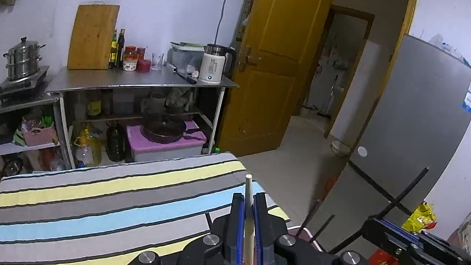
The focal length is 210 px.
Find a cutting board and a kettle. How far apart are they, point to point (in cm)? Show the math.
Cutting board: at (94, 26), depth ≈ 86.0 cm
Kettle: at (218, 60), depth ≈ 114.2 cm
Difference across the image ≈ 82.6 cm
Depth difference = 114.2 − 86.0 = 28.2 cm
Straight-line distance = √(difference across the image² + depth difference²) = √(82.6² + 28.2²) = 87.3 cm
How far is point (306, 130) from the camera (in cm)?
297.8
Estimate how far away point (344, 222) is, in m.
1.097
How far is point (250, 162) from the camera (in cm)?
188.1
